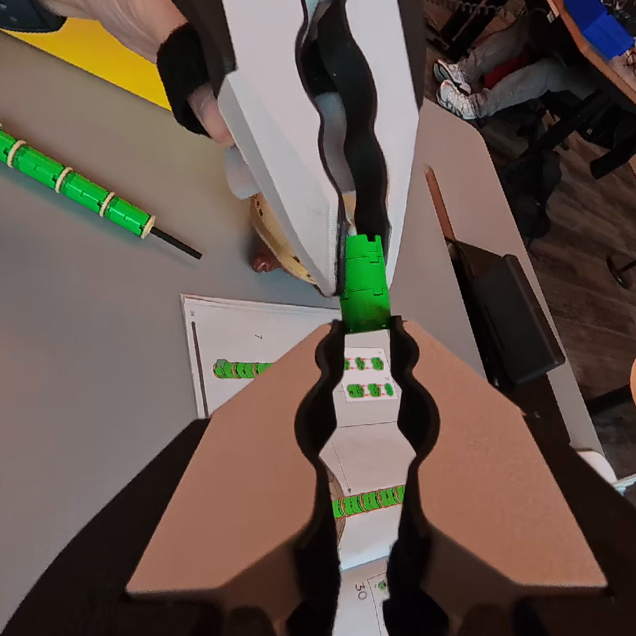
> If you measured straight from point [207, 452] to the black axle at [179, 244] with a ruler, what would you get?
As the crow flies, point [207, 452] to the black axle at [179, 244] is 10.7 inches.
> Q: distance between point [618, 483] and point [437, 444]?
The 3D distance between point [618, 483] and point [437, 444] comes to 17.7 inches.
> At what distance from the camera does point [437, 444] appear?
Point [437, 444] sits 3.3 inches from the camera.
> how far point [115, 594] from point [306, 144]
In the real scene, point [115, 594] and point [306, 144] are separated by 4.7 inches, point to point.
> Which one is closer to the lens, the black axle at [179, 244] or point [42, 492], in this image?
Looking at the black axle at [179, 244] and point [42, 492], what sits nearer the lens is point [42, 492].
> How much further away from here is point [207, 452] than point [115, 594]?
Behind point [115, 594], at a greater camera distance, sits point [207, 452], by 0.9 inches.
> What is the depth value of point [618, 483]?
Seen from the camera, point [618, 483] lies at a depth of 16.3 inches.
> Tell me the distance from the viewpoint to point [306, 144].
The z-distance from the camera to point [306, 144] is 5.6 inches.
